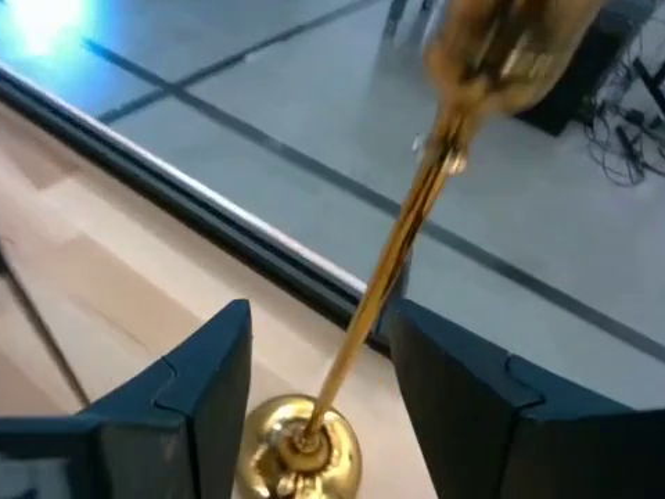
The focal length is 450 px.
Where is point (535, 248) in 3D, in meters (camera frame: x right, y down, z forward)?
(0.766, -0.004, 1.793)

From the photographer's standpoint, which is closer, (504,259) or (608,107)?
(504,259)

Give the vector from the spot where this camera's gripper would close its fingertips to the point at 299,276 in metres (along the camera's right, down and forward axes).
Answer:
(-0.021, 0.000, 0.186)

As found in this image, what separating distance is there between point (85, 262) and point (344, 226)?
135.6 cm

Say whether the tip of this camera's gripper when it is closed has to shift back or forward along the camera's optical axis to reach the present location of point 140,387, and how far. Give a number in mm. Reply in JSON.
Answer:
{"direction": "back", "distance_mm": 47}

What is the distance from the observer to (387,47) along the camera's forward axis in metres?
2.705

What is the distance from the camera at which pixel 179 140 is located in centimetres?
175.2

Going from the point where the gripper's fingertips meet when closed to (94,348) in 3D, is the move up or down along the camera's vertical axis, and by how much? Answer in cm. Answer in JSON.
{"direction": "down", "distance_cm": 4.0}

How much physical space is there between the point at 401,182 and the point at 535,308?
26.73 inches

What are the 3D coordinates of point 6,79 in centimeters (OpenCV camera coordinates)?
(-29.7, -15.5, 37.8)

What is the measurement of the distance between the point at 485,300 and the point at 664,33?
8.064 ft

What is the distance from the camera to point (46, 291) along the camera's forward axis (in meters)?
0.265

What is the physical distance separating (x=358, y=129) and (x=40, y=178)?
6.008 feet

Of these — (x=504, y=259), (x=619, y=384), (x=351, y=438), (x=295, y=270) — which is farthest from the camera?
(x=504, y=259)

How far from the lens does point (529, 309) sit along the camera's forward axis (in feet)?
5.170

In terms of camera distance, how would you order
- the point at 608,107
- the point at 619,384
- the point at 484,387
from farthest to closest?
the point at 608,107 > the point at 619,384 > the point at 484,387

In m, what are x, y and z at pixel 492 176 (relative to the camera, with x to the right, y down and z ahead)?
(0.697, -0.322, 2.054)

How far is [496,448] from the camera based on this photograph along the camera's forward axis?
0.066 meters

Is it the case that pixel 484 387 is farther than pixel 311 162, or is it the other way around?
pixel 311 162

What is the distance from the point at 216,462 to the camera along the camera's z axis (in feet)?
0.233

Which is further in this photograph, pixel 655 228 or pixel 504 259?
pixel 655 228

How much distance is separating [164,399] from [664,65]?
3337mm

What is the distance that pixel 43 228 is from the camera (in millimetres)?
296

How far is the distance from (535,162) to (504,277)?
82.4 cm

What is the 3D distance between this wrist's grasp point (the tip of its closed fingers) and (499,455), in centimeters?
5.1

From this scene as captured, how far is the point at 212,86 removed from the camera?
81.45 inches

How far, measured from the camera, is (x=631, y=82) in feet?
9.084
